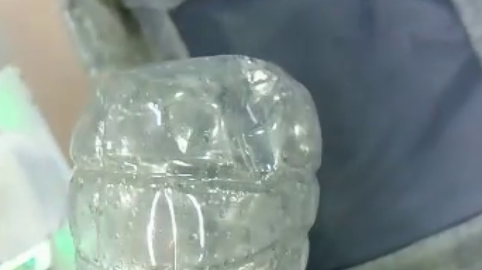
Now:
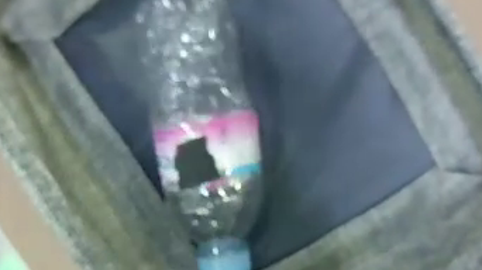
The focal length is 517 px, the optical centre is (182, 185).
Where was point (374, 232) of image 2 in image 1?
[459, 247]
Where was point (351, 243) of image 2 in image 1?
[436, 255]
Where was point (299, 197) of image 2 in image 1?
[394, 202]
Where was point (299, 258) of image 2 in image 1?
[384, 261]
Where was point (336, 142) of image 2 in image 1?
[437, 154]
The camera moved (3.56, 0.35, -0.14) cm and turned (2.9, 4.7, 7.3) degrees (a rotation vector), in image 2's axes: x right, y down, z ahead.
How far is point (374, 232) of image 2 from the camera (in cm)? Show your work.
In image 1: (459, 247)
Lens distortion: too large to triangulate
Estimated depth ≈ 30.7 cm
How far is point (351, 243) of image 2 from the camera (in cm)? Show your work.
In image 1: (436, 255)
Lens distortion: too large to triangulate
Estimated depth ≈ 31.2 cm
